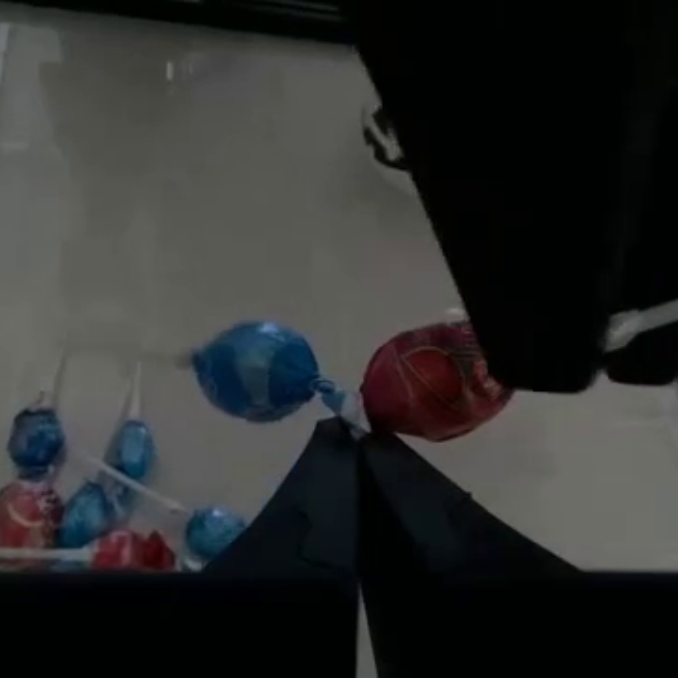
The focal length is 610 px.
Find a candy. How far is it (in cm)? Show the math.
Pixel: (25, 516)
Edge pixels: (24, 481), (24, 547)
Apparent size = 547 - 481 = 66 px
True size ≈ 2.5 cm
Depth = focal length * true size / apparent size = 610 * 2.5 / 66 = 23.1 cm
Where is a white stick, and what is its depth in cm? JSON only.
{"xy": [633, 322], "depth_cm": 9.2}
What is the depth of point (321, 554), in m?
0.061
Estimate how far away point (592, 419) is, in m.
0.347
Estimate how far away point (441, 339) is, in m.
0.107
